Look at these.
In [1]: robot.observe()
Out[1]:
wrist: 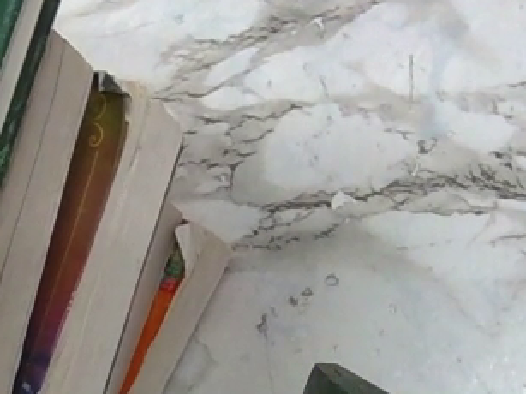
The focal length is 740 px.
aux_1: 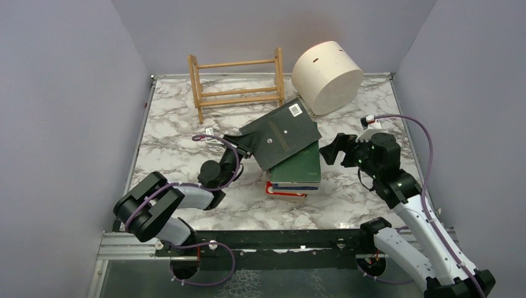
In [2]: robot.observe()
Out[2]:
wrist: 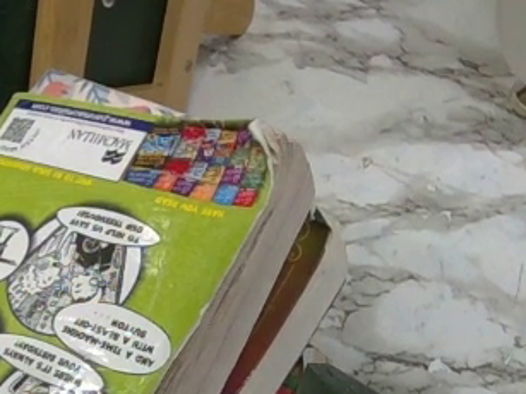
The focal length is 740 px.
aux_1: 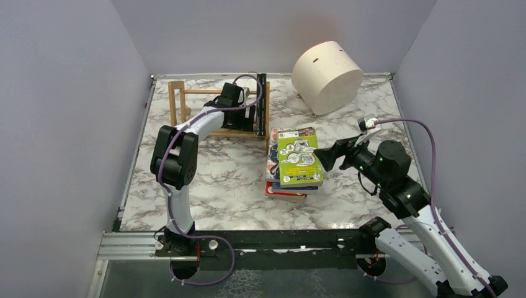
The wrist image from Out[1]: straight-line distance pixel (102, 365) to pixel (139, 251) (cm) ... 4
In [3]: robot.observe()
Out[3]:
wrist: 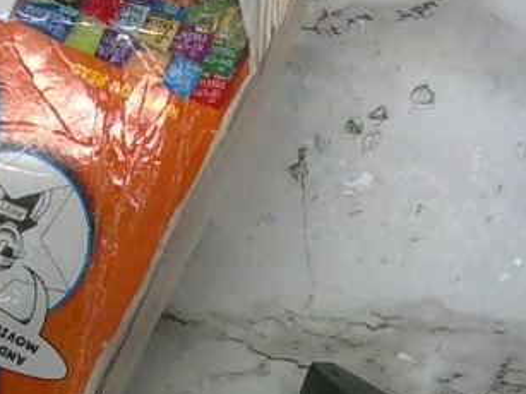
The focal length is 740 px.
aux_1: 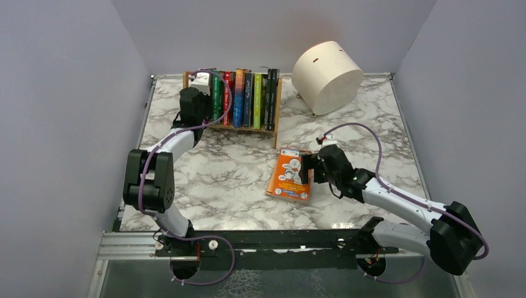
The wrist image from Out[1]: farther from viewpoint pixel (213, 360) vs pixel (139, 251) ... pixel (213, 360)
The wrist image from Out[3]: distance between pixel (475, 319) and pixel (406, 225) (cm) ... 3
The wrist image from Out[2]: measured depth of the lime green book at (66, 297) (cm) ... 23
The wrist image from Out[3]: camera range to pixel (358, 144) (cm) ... 21
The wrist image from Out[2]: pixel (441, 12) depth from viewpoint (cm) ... 53
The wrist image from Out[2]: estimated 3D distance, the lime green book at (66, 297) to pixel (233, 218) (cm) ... 6
